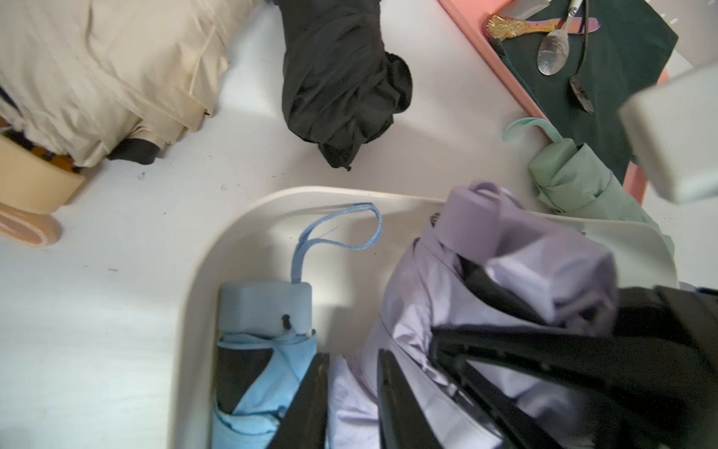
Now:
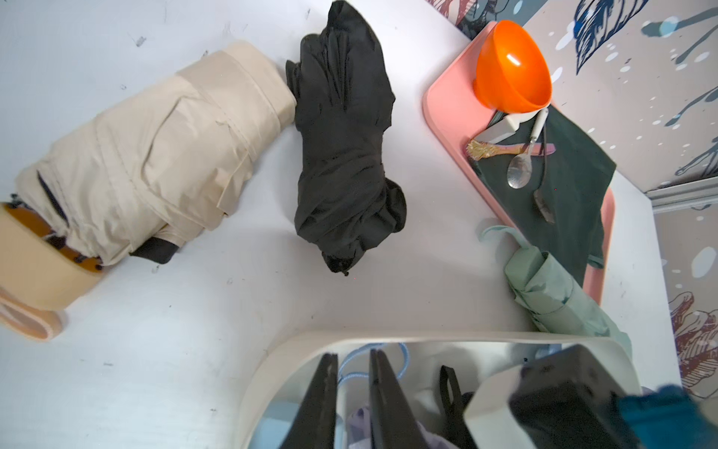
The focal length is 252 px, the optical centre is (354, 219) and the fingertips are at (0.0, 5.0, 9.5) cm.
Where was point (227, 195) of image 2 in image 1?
[200, 81]
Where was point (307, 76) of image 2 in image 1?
out of view
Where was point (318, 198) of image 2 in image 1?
[302, 72]
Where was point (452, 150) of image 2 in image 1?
[471, 31]
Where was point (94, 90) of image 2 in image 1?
out of view
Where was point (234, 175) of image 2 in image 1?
[203, 56]
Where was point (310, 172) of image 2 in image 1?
[292, 45]
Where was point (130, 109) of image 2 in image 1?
out of view
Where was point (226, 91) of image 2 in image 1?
out of view
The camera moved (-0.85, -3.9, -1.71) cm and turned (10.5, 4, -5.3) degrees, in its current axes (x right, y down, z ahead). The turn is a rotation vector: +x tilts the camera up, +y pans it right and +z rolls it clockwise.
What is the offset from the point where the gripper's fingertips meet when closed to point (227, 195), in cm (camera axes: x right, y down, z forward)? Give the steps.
Match in image 1: (200, 81)
Lens distortion: small, but non-square pixels can throw off triangulation
Estimated depth ≈ 16.7 cm
Right of the camera = (x − centre x) × depth ÷ focal length = (227 − 354) × 16.7 ÷ 252 = -8.4 cm
Down from the camera = (y − centre y) × depth ÷ focal length = (195 − 219) × 16.7 ÷ 252 = -1.6 cm
From the fingertips = (right, down, depth) − fingertips = (-8.4, -1.6, 16.7) − (0.0, 5.0, 9.5) = (-8.4, -6.6, 7.2) cm
Between the fingers? no
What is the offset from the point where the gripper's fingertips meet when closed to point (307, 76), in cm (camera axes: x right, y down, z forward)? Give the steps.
Match in image 1: out of view, so can't triangulate
Estimated depth ≈ 19.0 cm
Right of the camera ≈ -3.5 cm
Down from the camera ≈ -10.1 cm
From the fingertips = (right, down, depth) − fingertips = (-3.5, -10.1, 19.0) − (0.0, 5.0, 9.5) = (-3.5, -15.1, 9.5) cm
Between the fingers? no
